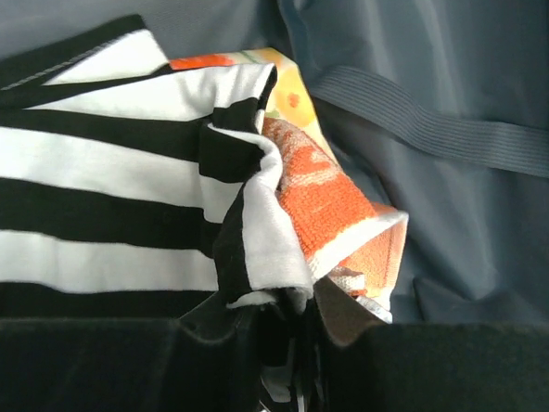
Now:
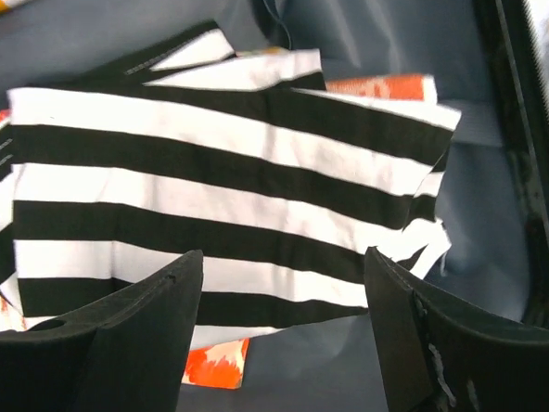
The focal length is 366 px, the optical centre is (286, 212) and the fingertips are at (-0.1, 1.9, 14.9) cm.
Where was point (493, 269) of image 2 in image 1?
[517, 298]
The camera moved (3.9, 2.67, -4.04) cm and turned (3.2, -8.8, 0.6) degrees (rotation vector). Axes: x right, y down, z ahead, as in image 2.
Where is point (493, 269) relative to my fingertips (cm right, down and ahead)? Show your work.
In image 1: (517, 298)
Lens distortion: small
Corrected for the turn = (517, 298) rotated by (-3.2, 8.8, -0.6) degrees = (611, 329)
Disparity in x = 611 - 493 = 118 px
Pixels from centre = 611 - 286 = 325 px
Depth = (focal length * move right - pixels from centre * move ahead) / disparity = (366 * 3.9 - 325 * (-4.04)) / 118 = (1427.4 - (-1313)) / 118 = 2740.4 / 118 = 23.2 cm
Right of the camera: about 13.3 cm
Down from the camera: about 3.6 cm
From the fingertips = (right, down, depth) - fingertips = (13.3, 3.6, 23.2) - (-0.1, 1.9, 14.9) = (13.4, 1.7, 8.3) cm
Between the fingers? no
